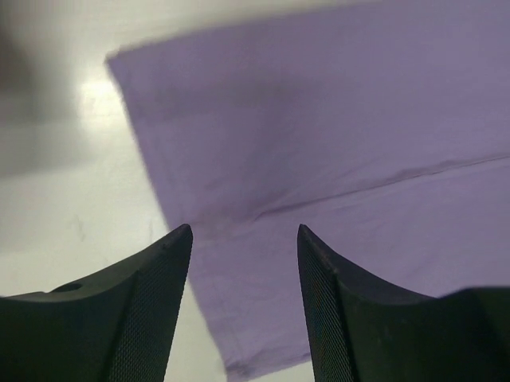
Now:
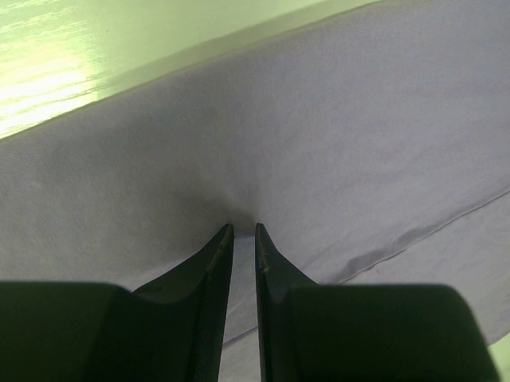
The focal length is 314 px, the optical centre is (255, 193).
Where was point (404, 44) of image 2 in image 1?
[469, 13]
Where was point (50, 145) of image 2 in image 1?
[251, 27]
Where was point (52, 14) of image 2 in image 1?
out of view
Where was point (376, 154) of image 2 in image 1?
[435, 90]
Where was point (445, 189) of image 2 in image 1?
[483, 135]
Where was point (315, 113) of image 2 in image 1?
[400, 48]
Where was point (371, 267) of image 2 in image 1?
[416, 184]
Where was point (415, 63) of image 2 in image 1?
[475, 28]
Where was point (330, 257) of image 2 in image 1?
[388, 162]
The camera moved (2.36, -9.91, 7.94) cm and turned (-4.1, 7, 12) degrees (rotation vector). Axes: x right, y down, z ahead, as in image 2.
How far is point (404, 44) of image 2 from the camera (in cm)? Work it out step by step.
Same point in image 1: (469, 13)
Lens distortion: small
Without the rotation = (469, 13) rotated by (4.1, -7, -12) degrees = (383, -42)
Parallax in y = -42 - 44 = -86 px
Pixels from centre = -42 - 193 = -235 px
Depth = (focal length · move down - pixels from centre · move ahead) / parallax = (314 · (-9.91) - (-235) · 7.94) / (-86) = (-3111.74 - (-1865.9)) / (-86) = -1245.84 / (-86) = 14.5 cm
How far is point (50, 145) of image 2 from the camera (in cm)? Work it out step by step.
Same point in image 1: (251, 27)
Lens distortion: small
Without the rotation = (251, 27) rotated by (4.1, -7, -12) degrees = (173, 3)
Parallax in y = 3 - 145 = -142 px
Pixels from centre = 3 - 193 = -190 px
Depth = (focal length · move down - pixels from centre · move ahead) / parallax = (314 · (-9.91) - (-190) · 7.94) / (-142) = (-3111.74 - (-1508.6)) / (-142) = -1603.14 / (-142) = 11.3 cm
